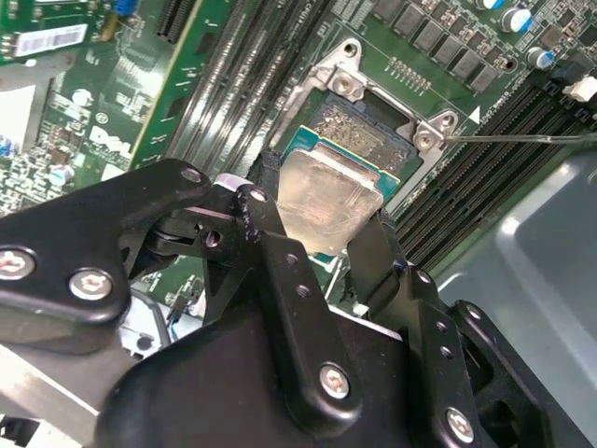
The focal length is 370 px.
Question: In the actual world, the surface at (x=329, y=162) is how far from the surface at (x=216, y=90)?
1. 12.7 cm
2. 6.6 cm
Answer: 2. 6.6 cm

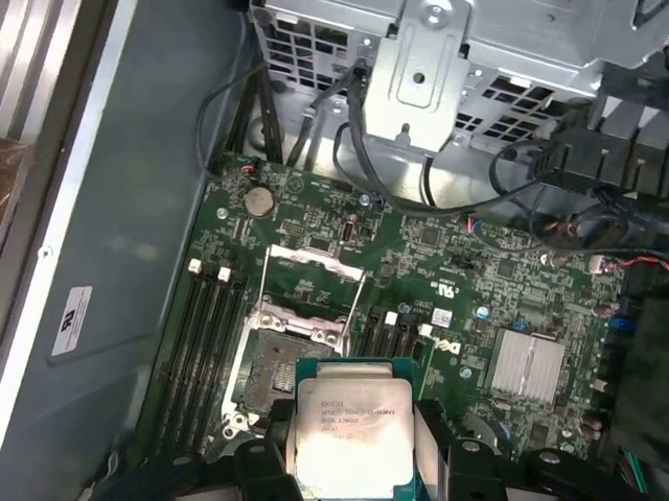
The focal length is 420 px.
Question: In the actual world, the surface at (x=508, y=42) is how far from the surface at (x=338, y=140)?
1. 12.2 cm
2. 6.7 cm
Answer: 1. 12.2 cm

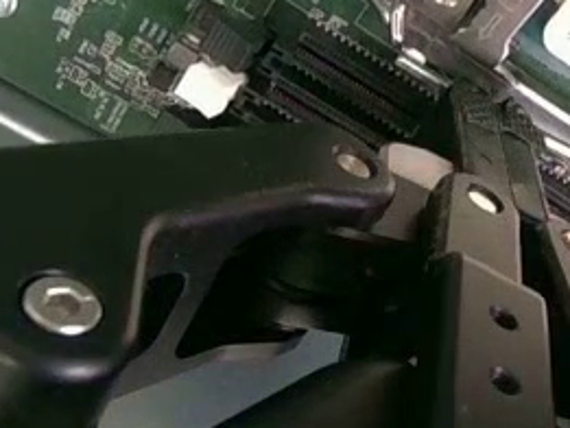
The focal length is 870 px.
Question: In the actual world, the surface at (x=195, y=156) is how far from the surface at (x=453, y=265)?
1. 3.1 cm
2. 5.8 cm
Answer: 1. 3.1 cm

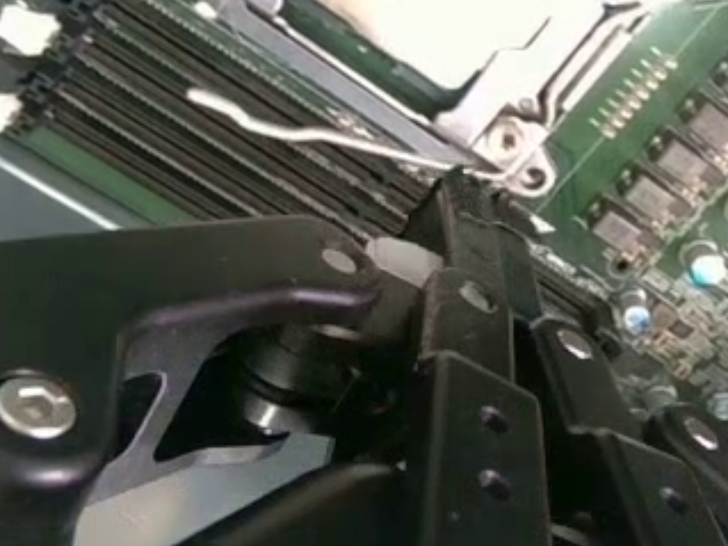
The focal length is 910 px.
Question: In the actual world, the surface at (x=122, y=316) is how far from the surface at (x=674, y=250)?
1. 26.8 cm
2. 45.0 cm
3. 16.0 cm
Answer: 3. 16.0 cm

